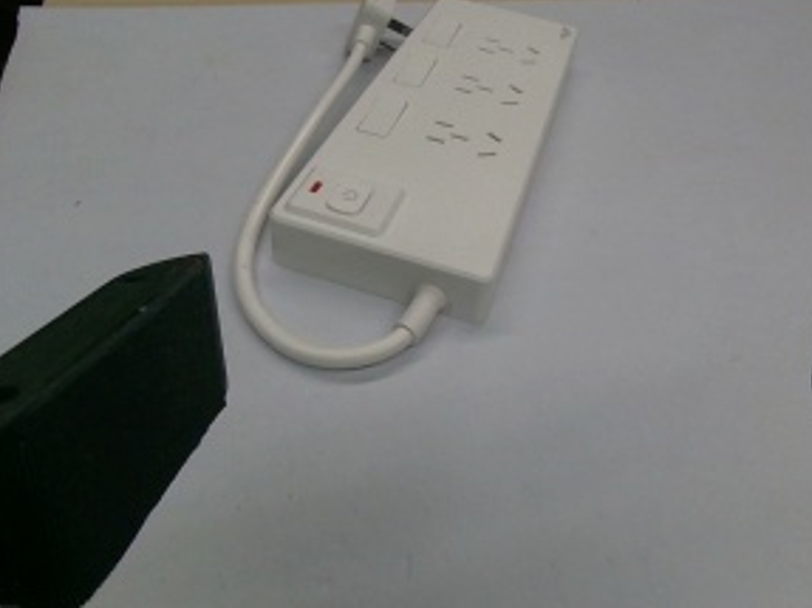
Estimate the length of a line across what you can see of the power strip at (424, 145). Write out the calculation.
True size ≈ 8.4 cm
Endpoints: (345, 119), (528, 179)
Size in the image = √((528 − 345)² + (179 − 119)²) = 193 px
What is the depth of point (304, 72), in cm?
33.1
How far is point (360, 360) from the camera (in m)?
0.207
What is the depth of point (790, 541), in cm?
19.1
